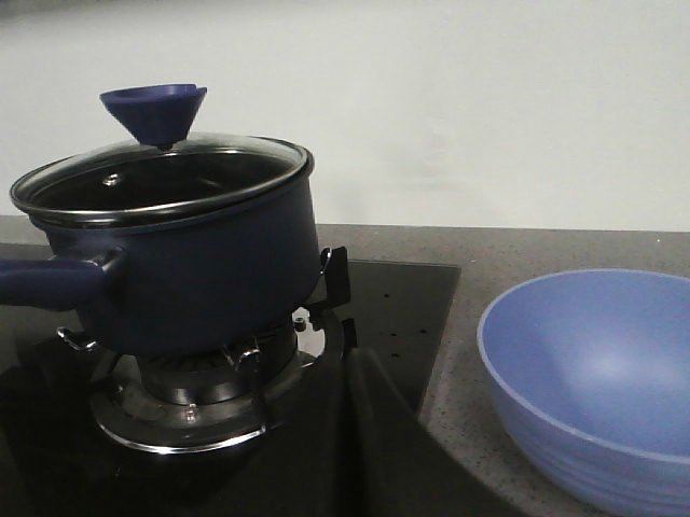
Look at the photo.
Camera distance of pixel (392,406), in m?
0.088 m
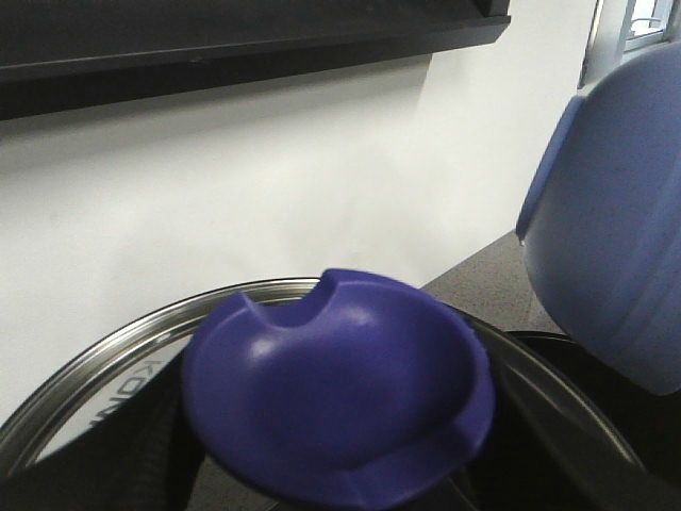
Camera distance of pixel (277,315), in m?
0.116 m
